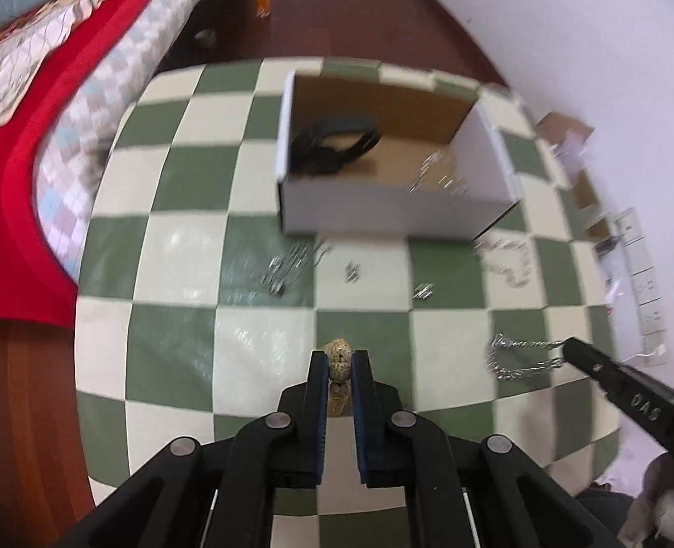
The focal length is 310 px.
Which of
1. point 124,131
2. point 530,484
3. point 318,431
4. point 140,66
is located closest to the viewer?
point 530,484

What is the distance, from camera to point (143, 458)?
18.3 cm

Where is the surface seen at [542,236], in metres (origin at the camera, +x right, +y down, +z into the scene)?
(0.242, -0.044, 0.305)

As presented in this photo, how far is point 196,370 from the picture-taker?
8.47 inches

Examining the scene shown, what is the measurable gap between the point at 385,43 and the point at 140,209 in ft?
4.43

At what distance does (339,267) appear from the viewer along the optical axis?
0.26m

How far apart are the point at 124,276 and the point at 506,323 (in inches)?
13.98

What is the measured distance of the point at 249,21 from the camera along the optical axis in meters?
1.06

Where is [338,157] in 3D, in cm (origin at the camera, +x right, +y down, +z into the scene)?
(0.2, -10.3, 26.0)

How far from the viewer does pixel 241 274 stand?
24.5cm

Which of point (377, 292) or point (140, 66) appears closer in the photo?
point (377, 292)

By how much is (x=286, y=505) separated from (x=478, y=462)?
0.655ft

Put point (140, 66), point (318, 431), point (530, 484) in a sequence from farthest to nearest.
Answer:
point (140, 66)
point (318, 431)
point (530, 484)

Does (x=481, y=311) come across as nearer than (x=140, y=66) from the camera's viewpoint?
Yes

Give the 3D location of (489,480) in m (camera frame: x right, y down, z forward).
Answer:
(0.036, 0.048, 0.054)

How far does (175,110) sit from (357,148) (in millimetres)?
226

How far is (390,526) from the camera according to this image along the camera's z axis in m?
0.19

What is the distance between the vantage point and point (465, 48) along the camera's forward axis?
3.955 ft

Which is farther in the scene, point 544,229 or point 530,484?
point 544,229

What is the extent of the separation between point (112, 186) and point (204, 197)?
4.51 inches

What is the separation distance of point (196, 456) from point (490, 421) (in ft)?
0.85

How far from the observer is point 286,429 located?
7.3 cm

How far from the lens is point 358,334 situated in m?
0.24
